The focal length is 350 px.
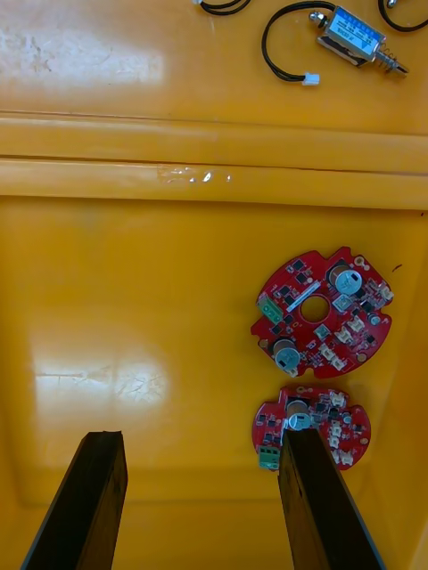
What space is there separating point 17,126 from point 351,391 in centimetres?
27.5

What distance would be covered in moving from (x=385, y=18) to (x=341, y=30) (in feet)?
0.103

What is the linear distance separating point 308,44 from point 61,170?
148mm

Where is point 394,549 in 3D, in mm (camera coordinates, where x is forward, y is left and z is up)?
(269, -147, -212)

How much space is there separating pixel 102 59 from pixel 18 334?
183mm

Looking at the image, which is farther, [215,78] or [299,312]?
[299,312]

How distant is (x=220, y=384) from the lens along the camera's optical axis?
26.4cm

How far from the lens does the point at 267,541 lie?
30.5cm

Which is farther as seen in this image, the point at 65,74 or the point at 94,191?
the point at 65,74

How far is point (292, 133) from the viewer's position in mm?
144

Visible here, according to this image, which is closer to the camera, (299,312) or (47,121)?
(47,121)

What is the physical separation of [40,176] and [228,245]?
0.387 feet

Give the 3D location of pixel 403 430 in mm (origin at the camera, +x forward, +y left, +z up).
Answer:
(260, -148, -116)

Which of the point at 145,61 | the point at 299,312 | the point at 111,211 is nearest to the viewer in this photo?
the point at 145,61

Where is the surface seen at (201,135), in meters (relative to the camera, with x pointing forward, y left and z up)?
(0.143, 0.002, 0.057)

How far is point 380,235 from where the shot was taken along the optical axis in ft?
0.749

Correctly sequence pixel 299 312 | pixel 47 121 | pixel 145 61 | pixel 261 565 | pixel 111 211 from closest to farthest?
pixel 47 121 < pixel 145 61 < pixel 111 211 < pixel 299 312 < pixel 261 565

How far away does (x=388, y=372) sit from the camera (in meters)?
0.267

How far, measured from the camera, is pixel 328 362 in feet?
0.792

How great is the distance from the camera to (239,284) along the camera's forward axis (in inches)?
9.28

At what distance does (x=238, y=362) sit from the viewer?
258 mm

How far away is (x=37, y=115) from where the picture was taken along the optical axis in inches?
7.66
